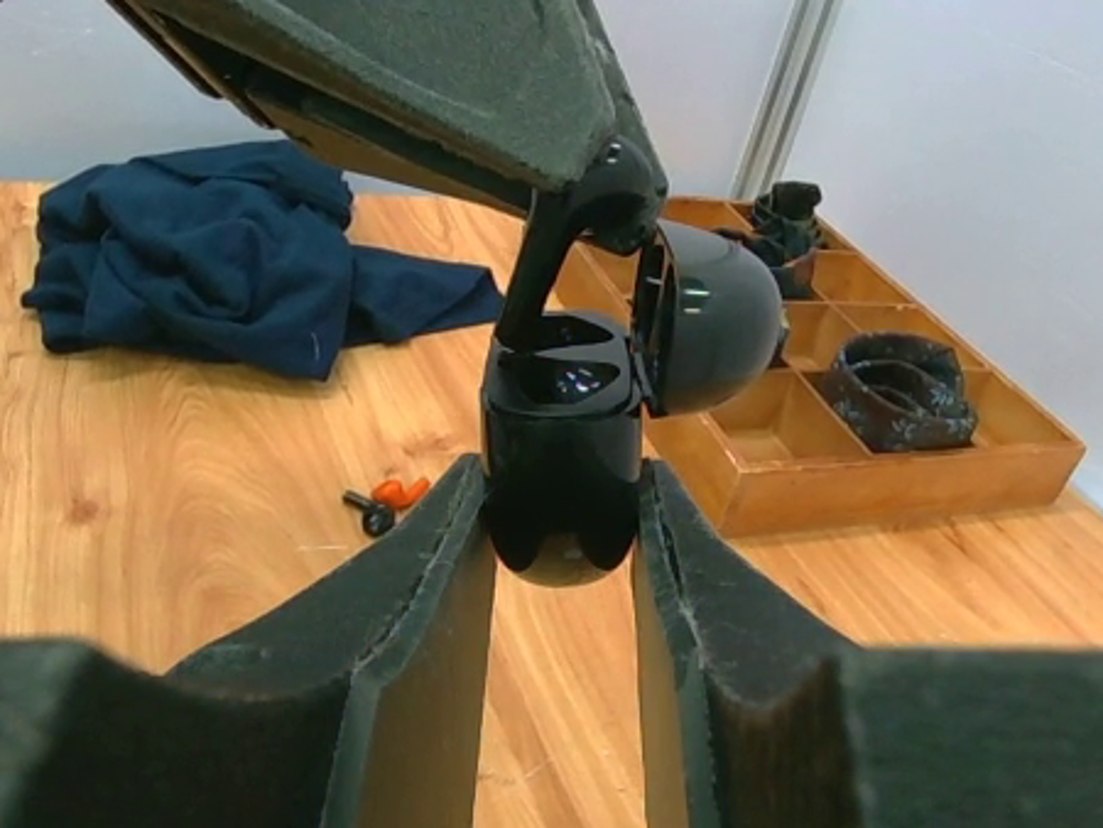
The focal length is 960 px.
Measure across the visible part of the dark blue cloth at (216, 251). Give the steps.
True size ≈ 27.9 cm
Endpoints: (37, 233), (490, 280)
Size in the image = √((490 - 37)² + (280 - 233)²) = 455 px
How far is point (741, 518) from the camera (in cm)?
50.8
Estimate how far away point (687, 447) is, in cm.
53.5
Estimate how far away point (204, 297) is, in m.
0.51
